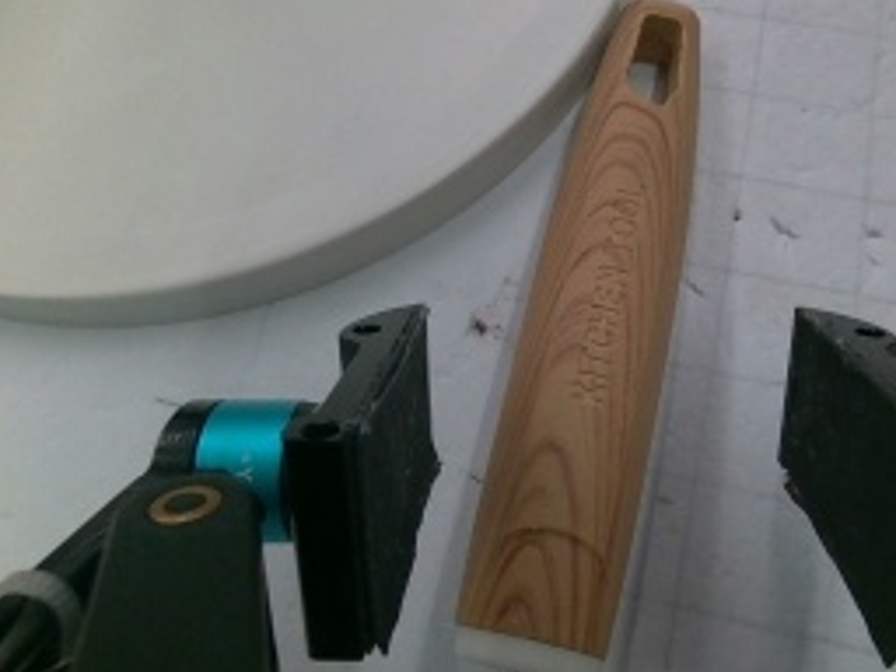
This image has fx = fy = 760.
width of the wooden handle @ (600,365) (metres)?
Just about 0.023 metres.
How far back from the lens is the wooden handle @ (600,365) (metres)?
About 0.112 metres from the camera.
